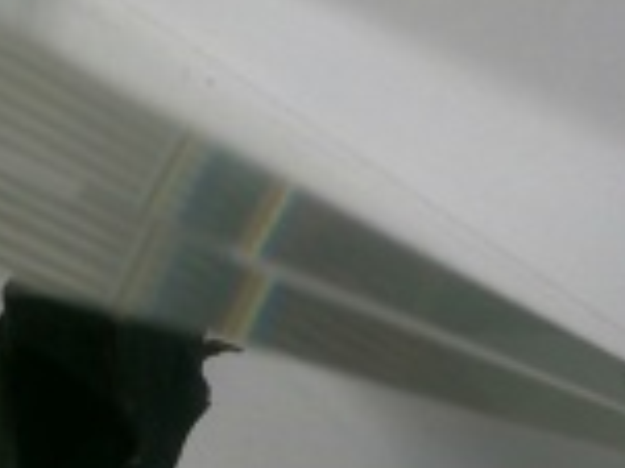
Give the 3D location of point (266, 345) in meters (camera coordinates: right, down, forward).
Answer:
(-0.009, 0.023, 0.194)

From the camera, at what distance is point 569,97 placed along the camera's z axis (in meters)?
0.222

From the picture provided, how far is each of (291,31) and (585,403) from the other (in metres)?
0.150

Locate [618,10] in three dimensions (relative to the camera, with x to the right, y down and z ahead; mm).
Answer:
(85, -62, 241)

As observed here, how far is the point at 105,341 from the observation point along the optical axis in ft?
0.246

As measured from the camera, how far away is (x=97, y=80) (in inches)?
10.85

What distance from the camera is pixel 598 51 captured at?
0.759ft

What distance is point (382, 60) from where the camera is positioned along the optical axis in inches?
9.85

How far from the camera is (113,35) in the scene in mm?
292

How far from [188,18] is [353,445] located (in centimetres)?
16.6

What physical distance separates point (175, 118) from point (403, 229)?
3.27 inches

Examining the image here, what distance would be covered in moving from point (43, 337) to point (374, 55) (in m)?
0.191

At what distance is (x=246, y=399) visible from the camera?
18.6cm

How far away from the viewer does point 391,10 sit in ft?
0.873

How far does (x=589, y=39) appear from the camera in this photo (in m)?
0.236

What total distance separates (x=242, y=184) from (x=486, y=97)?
6.7 centimetres

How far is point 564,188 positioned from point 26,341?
152 mm

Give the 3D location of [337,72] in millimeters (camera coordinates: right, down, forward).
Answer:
(7, -46, 251)
